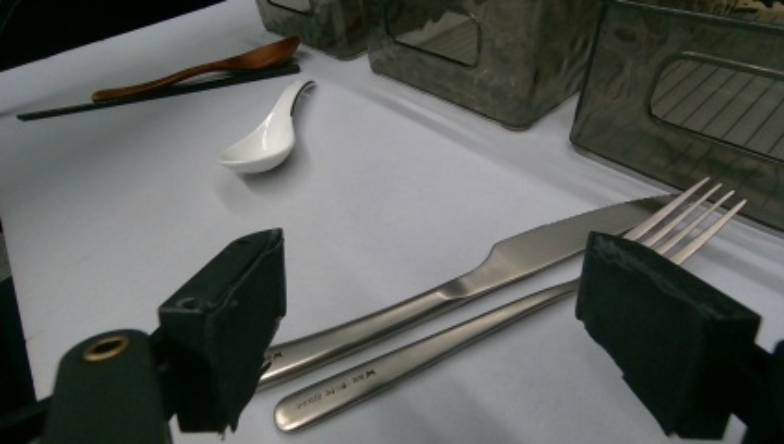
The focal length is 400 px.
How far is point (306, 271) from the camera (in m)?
0.188
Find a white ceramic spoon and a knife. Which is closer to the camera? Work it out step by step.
White ceramic spoon: pixel (259, 152), depth: about 25.0 cm
Knife: pixel (540, 246), depth: about 17.5 cm
Depths: 17.5 < 25.0
Closer: knife
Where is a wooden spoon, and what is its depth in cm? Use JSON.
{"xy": [269, 56], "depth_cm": 34.6}
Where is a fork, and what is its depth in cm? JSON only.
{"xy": [322, 400], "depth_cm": 14.3}
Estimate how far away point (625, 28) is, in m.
0.171
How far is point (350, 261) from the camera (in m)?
0.188
